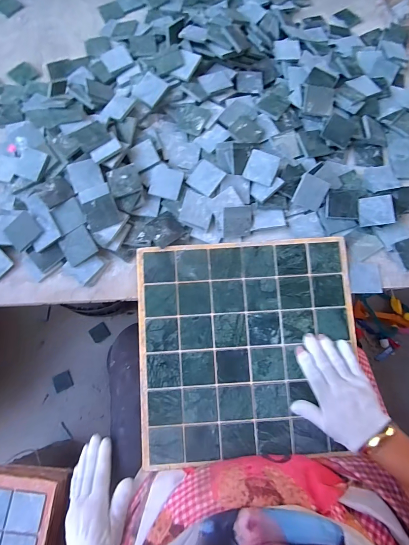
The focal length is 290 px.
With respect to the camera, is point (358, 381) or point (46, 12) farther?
point (46, 12)

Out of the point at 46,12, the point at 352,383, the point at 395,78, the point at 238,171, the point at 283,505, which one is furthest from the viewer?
the point at 46,12

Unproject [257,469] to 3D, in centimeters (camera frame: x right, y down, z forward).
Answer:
(6.8, 25.2, 37.0)

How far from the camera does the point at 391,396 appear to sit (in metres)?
0.908

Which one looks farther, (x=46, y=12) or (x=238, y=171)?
(x=46, y=12)

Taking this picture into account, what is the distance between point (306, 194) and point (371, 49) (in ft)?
1.238

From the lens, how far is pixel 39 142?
50.2 centimetres

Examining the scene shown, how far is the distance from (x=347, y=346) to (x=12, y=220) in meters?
0.576

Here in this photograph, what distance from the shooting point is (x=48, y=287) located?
1.583 ft

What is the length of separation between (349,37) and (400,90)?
167mm

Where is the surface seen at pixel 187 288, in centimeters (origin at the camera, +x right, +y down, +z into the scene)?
(-2.6, 2.6, 46.3)

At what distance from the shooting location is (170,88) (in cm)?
52.5

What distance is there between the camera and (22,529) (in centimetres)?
43.6

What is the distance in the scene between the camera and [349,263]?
45.9 centimetres

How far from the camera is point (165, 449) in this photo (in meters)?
0.426

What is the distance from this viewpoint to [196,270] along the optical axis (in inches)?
18.22

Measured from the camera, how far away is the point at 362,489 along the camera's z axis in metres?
0.370

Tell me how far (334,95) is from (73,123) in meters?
0.456

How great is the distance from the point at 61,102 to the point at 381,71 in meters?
0.604

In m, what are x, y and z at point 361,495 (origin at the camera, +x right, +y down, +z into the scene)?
(0.198, 0.280, 0.365)

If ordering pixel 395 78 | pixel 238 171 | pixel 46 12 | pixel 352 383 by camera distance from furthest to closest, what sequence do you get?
pixel 46 12 → pixel 395 78 → pixel 238 171 → pixel 352 383

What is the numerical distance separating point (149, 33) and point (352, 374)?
2.437 feet

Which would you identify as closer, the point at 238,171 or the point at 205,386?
the point at 205,386
